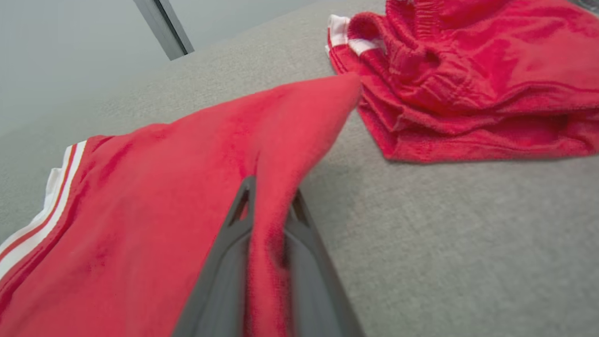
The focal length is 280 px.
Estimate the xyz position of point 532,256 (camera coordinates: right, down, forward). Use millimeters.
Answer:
(95, 36, 121)

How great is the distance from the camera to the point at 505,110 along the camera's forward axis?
0.146 m

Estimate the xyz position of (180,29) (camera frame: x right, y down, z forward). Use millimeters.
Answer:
(-269, -315, 608)

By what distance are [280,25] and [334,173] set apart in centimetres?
25.3

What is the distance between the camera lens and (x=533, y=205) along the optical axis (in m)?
0.134

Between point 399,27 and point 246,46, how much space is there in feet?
0.602

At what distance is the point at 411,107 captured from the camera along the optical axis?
0.536 ft

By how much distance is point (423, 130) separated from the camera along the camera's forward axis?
6.21 inches

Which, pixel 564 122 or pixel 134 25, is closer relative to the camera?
pixel 564 122

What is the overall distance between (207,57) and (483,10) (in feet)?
0.880

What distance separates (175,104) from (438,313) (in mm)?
254

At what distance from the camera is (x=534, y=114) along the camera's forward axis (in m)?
0.146

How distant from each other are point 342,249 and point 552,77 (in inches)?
5.09

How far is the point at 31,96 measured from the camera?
60.3 centimetres

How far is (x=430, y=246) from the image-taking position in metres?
0.132

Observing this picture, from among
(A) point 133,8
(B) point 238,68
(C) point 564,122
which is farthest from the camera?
(A) point 133,8

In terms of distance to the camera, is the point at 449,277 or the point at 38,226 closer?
the point at 449,277

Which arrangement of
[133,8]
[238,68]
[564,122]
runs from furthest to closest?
[133,8]
[238,68]
[564,122]

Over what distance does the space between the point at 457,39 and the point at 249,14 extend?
549 mm

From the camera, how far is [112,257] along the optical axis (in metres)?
0.132

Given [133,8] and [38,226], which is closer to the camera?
[38,226]

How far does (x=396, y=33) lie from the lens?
19.0 cm

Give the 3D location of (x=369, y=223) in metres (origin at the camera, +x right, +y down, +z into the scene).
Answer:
(0.034, 0.027, 0.143)
